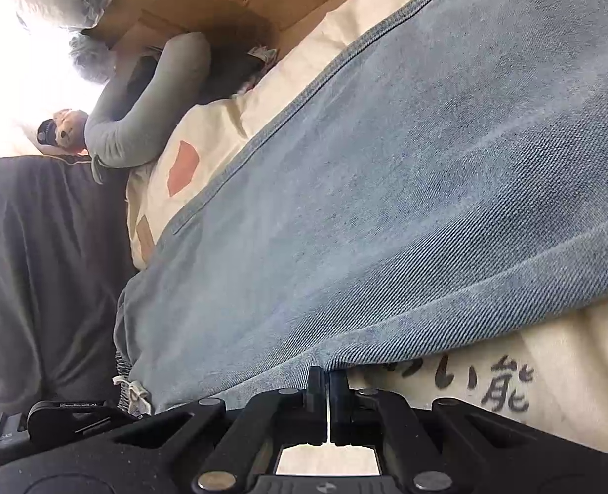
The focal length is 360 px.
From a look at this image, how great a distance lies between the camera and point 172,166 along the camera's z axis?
460 mm

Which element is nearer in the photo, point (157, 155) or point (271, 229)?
point (271, 229)

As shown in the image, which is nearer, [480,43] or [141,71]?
[480,43]

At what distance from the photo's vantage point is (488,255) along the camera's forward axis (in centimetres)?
12.1

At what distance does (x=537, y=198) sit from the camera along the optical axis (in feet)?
0.360

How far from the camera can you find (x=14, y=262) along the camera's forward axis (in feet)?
1.729

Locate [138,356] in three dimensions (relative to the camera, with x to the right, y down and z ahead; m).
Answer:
(-0.247, 0.155, 0.485)

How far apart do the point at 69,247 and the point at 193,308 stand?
37.9 cm

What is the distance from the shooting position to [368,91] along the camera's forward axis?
21.8cm

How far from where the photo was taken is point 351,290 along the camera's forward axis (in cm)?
17.1

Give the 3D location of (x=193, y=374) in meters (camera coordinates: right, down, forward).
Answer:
(-0.103, 0.115, 0.313)

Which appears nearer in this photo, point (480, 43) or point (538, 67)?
point (538, 67)

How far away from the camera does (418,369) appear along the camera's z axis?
128 mm

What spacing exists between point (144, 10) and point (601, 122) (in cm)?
62.9

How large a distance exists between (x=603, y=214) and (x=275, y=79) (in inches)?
14.02

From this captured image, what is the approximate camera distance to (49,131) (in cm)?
60.7

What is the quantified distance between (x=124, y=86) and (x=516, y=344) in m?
0.698

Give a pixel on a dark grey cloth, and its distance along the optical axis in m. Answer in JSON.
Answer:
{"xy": [45, 258], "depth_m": 0.553}
